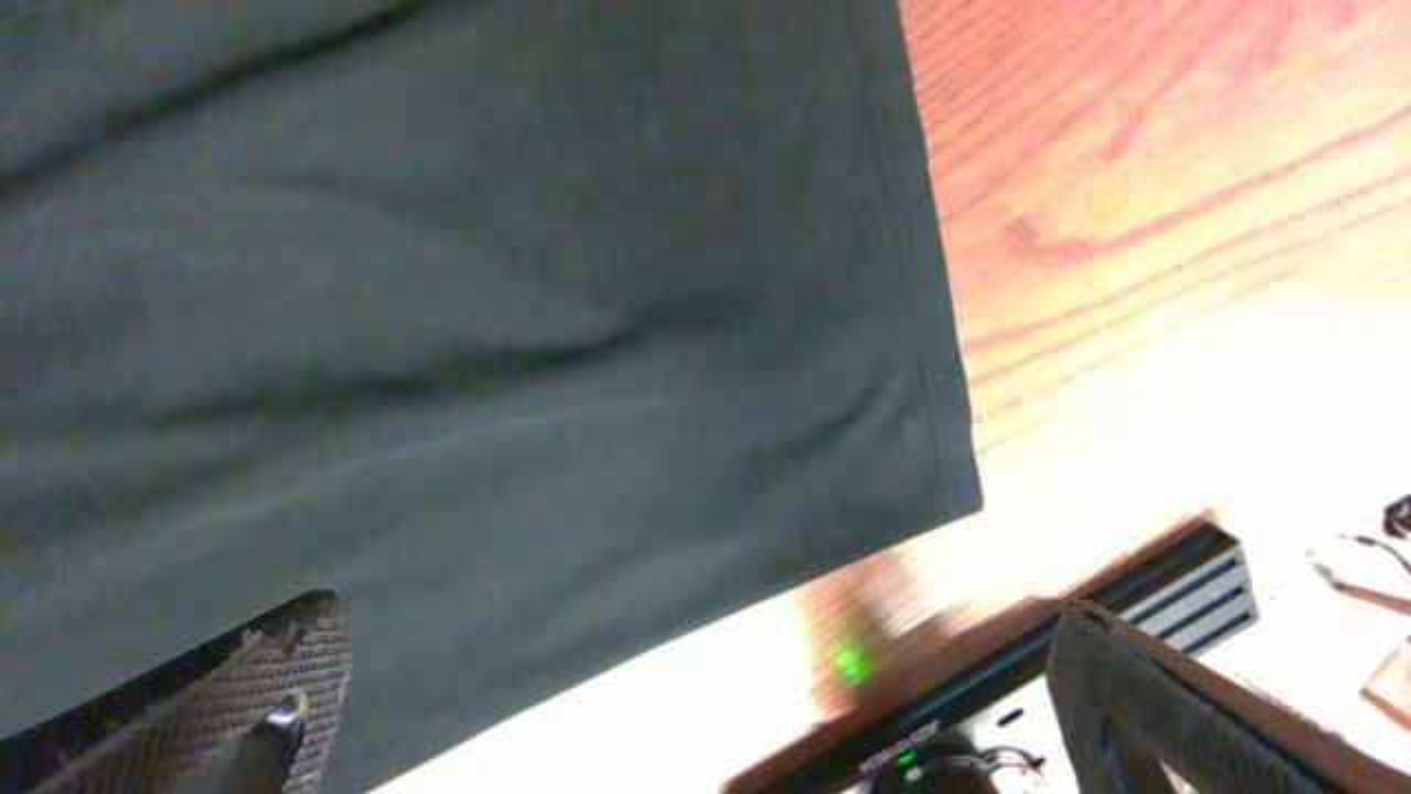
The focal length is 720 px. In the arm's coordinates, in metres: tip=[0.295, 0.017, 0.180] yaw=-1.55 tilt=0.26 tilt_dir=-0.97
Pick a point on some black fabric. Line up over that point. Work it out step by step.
Black fabric: at (477, 323)
Going straight down, the gripper lands at: (595, 345)
Gap right in the picture ≈ -0.043 m
Gap up in the picture ≈ 0.010 m
Picture right, in the arm's axes = (cos(yaw), sin(yaw)) = (cos(-1.55), sin(-1.55)) = (0.021, -1.000)
Picture up, in the arm's axes = (-sin(yaw), cos(yaw)) = (1.000, 0.021)
Move = gap right × picture right + gap up × picture up = -0.043 × (0.021, -1.000) + 0.010 × (1.000, 0.021) = (0.009, 0.043) m
Goal = tip + move = (0.295, 0.017) + (0.009, 0.043) = (0.304, 0.060) m
Length of the move = √(0.009² + 0.043²) = 0.044 m
Lined up to begin with (within 0.02 m)? 0.044 ≥ 0.02, so no
